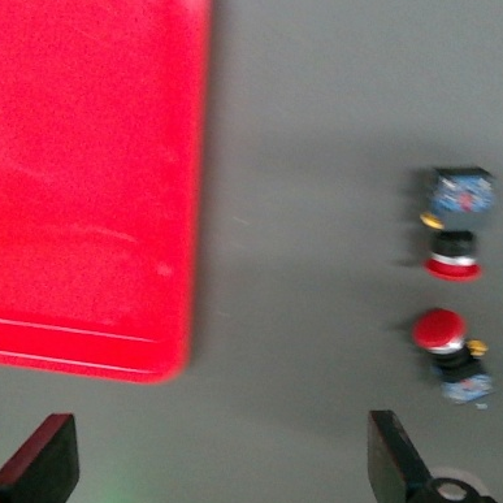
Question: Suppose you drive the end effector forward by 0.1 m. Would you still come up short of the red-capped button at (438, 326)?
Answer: yes

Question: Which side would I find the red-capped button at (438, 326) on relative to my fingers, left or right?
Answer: right

